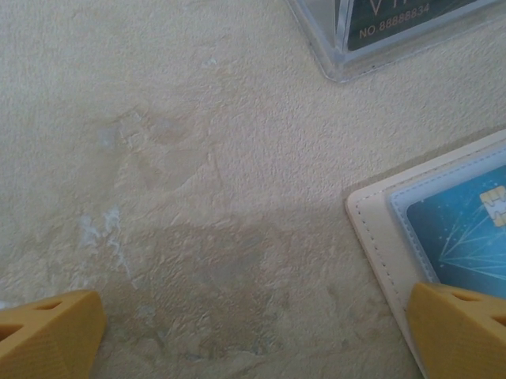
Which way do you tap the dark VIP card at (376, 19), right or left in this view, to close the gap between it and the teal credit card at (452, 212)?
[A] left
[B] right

B

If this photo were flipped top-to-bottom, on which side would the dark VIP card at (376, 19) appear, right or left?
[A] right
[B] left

A

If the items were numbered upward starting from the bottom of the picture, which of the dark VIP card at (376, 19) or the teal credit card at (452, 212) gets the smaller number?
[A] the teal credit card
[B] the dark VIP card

A

